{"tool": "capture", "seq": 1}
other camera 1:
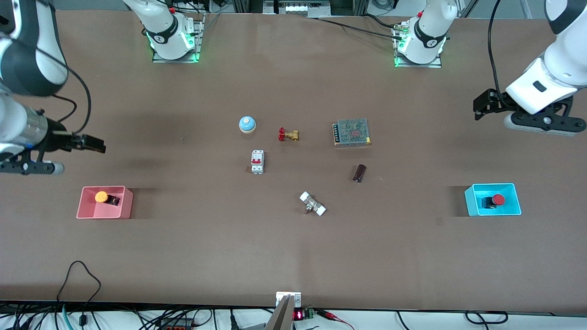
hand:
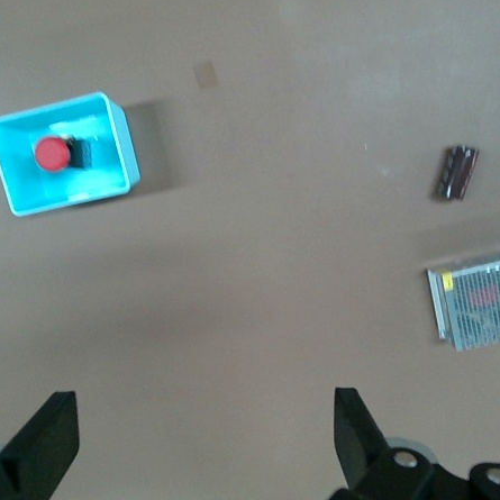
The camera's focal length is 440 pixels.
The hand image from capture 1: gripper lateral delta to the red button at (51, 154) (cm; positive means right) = -19.1
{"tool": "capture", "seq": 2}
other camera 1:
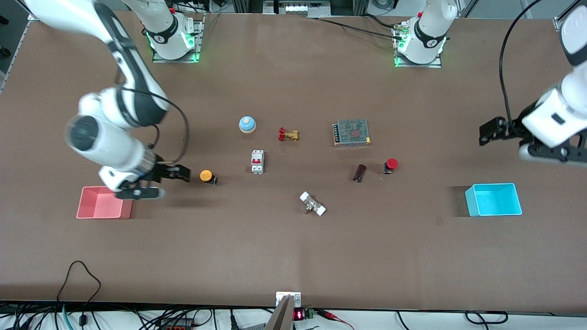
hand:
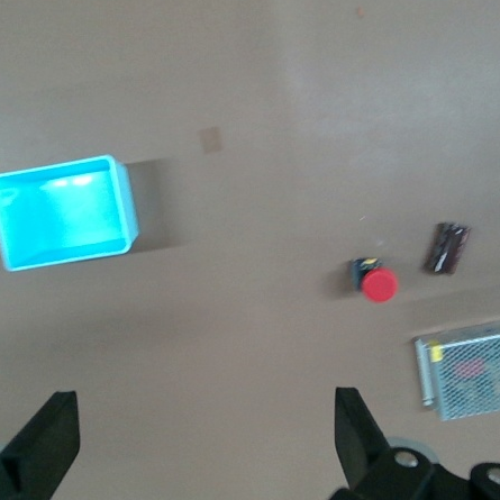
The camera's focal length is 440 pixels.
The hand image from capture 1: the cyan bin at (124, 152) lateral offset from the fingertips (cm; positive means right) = -11.7
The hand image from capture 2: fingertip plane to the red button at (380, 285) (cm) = 30.8
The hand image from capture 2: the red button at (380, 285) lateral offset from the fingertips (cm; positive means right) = 16.6
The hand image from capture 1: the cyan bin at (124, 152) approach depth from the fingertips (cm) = 34.1
